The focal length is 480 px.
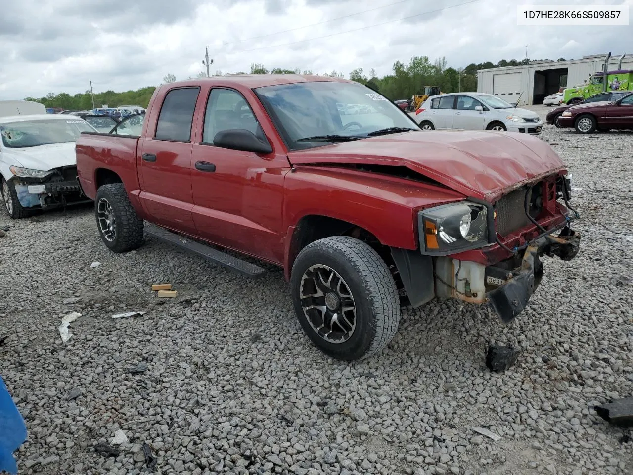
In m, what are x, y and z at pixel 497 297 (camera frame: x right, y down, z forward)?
(1.01, 0.34, 2.70)

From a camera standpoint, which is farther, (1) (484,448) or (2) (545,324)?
(2) (545,324)

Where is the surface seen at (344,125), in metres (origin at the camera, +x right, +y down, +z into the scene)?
(0.22, -0.88, 3.80)

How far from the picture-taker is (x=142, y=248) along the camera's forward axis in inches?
230

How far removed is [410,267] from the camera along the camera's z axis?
2861 millimetres

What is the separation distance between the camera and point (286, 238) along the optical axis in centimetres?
339

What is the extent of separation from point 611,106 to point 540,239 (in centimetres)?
1504

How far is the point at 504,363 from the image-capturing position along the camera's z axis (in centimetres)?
304

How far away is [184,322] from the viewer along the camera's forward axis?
392 cm

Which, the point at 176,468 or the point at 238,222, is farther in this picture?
the point at 238,222

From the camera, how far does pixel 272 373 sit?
318cm

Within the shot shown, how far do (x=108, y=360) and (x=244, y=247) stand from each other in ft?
4.25

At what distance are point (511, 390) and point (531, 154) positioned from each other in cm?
159

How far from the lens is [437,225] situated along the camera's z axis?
2545 millimetres

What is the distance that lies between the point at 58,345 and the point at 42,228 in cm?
429

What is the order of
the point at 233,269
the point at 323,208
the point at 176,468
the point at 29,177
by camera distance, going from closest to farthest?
the point at 176,468 → the point at 323,208 → the point at 233,269 → the point at 29,177

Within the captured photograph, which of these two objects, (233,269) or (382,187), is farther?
(233,269)

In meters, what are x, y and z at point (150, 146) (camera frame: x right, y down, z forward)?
(-1.61, -0.88, 4.67)

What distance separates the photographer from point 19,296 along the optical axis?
183 inches

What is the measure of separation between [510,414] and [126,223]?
4.25 meters

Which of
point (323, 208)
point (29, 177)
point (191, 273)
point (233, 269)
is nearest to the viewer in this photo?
point (323, 208)

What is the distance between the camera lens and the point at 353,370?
10.4 ft

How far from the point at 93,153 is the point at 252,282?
264 centimetres
